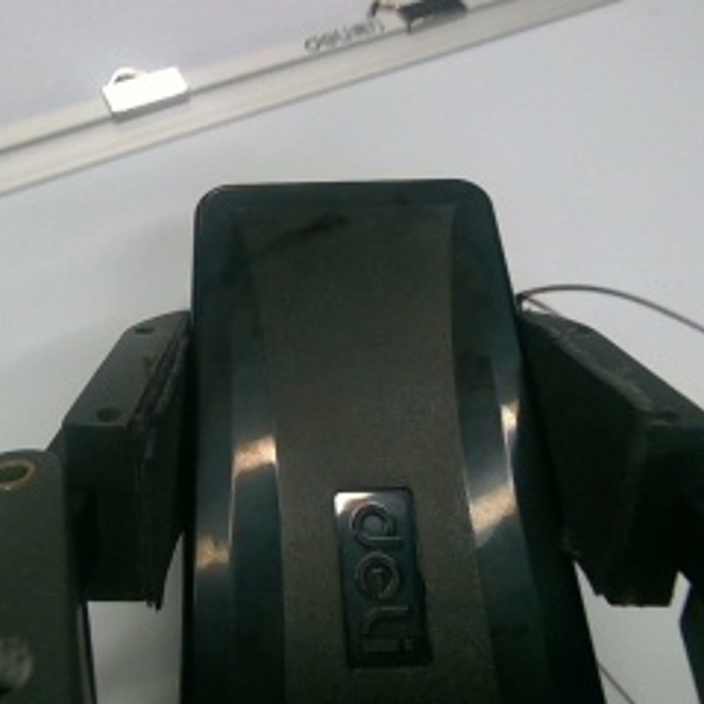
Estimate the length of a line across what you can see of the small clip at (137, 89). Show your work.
Actual size ≈ 1.9 cm
Opposite edges: (103, 99), (182, 76)
Size in pixels = √((182 - 103)² + (99 - 76)²) = 82 px
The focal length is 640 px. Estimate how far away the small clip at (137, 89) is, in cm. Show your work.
Distance = focal length · actual size / size in pixels = 640 · 1.9 / 82 = 14.8 cm
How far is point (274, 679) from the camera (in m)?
0.066
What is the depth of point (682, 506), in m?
0.066
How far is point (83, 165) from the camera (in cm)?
13.9
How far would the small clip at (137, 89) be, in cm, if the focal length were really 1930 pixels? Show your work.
Distance = focal length · actual size / size in pixels = 1930 · 1.9 / 82 = 44.7 cm
